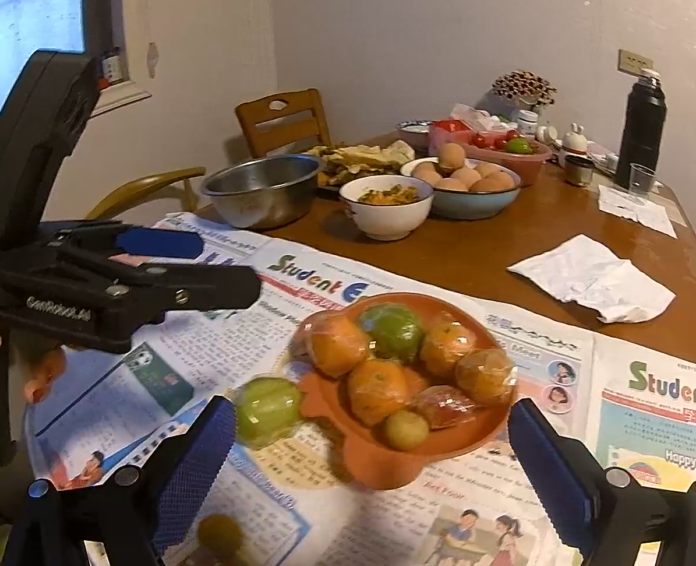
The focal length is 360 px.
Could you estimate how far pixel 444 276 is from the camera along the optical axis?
36.9cm

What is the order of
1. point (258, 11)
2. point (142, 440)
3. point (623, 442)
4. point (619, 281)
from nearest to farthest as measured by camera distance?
point (623, 442)
point (142, 440)
point (619, 281)
point (258, 11)

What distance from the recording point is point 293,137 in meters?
1.264

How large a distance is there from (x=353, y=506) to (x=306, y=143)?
1377mm

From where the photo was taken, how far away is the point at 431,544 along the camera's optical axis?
153 mm

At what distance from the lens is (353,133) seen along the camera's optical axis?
1.345 metres

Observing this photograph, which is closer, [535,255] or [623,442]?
[623,442]

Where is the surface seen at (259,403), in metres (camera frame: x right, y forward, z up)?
(-0.055, 0.204, -0.072)

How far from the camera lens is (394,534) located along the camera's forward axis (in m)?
0.161

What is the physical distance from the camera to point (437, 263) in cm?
39.2

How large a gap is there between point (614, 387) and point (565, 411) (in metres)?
0.058

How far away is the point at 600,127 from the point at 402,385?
3.726 ft

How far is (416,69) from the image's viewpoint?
107.4 centimetres

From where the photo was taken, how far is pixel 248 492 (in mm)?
188

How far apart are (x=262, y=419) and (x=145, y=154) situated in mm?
1134

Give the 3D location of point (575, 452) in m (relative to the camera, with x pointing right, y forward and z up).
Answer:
(0.060, 0.073, -0.044)

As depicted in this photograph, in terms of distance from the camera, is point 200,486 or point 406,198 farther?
point 406,198

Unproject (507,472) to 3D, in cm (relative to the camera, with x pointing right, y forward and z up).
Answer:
(9.9, 18.4, -11.7)

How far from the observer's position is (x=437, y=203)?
461mm

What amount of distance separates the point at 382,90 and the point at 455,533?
1.335 metres

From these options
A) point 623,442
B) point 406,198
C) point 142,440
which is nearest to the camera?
point 623,442

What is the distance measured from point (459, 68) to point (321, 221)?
2.945ft

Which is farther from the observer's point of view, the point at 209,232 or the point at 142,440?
the point at 209,232
